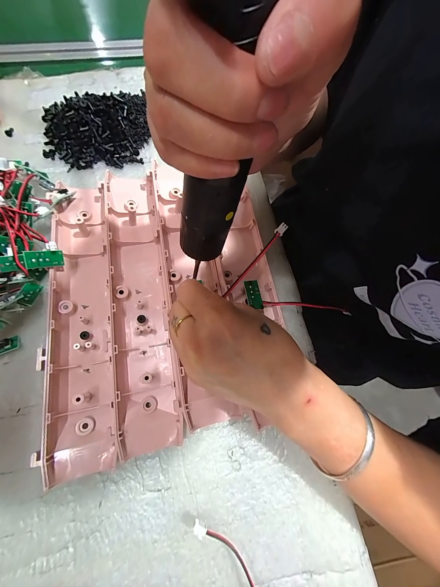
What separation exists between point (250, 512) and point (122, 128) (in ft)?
1.38

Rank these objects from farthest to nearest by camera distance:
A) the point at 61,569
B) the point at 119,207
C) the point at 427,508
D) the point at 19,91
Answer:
the point at 19,91, the point at 119,207, the point at 61,569, the point at 427,508

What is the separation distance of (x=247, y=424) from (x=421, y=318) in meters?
0.15

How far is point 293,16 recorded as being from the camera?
6.5cm

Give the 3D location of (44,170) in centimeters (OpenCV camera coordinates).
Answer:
(-21.3, -14.9, 27.8)

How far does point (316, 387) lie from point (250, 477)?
0.11 meters

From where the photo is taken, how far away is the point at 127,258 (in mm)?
241

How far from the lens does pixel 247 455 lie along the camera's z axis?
0.20m

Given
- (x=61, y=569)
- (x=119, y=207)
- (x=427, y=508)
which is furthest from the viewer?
(x=119, y=207)

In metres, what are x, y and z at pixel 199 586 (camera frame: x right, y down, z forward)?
(-0.015, 0.219, 0.171)

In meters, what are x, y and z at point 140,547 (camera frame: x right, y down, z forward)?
(-0.061, 0.193, 0.174)

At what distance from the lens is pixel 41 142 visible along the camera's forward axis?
0.944 feet

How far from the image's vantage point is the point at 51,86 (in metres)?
0.32

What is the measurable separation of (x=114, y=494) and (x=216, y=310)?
0.18 m

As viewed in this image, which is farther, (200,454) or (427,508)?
(200,454)

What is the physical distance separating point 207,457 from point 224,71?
0.24 metres

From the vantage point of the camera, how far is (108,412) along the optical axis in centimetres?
19.6

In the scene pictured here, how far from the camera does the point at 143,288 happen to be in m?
0.24

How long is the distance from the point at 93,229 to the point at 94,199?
38 mm

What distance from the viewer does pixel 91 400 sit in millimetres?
200

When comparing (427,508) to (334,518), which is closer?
(427,508)

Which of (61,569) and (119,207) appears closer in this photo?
(61,569)

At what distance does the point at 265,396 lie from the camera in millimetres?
145
